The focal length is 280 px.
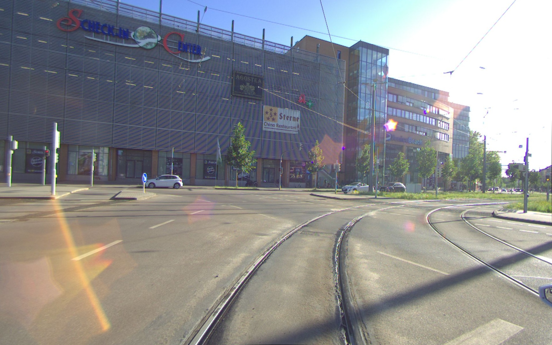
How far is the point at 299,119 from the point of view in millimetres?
49899

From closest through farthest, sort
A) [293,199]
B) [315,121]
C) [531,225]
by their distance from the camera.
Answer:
[531,225], [293,199], [315,121]

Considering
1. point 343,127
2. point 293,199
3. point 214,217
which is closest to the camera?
point 214,217

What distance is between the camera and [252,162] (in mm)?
47042

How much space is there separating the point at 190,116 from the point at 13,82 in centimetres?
2045

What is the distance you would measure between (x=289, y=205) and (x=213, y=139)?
32047mm

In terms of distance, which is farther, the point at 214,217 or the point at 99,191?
the point at 99,191

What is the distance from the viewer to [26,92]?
112 feet

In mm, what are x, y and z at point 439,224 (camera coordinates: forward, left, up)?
(10114, -5773, -1710)

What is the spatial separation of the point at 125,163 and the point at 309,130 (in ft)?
98.9

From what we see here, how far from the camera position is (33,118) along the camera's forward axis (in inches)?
1366

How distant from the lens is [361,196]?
25.6m

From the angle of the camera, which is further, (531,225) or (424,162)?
(424,162)

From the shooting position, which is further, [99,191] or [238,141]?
[238,141]

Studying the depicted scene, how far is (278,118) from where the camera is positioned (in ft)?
158

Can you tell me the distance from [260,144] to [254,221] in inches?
1536

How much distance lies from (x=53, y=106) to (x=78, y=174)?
858 cm

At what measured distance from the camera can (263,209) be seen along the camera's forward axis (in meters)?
11.9

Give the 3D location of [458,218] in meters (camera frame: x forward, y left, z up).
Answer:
(12.31, -7.85, -1.85)

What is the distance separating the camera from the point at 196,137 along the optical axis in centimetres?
4248

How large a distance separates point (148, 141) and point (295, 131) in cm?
2363

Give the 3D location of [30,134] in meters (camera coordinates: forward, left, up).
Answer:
(34.41, 30.14, 4.61)

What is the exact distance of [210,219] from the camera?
27.1 feet
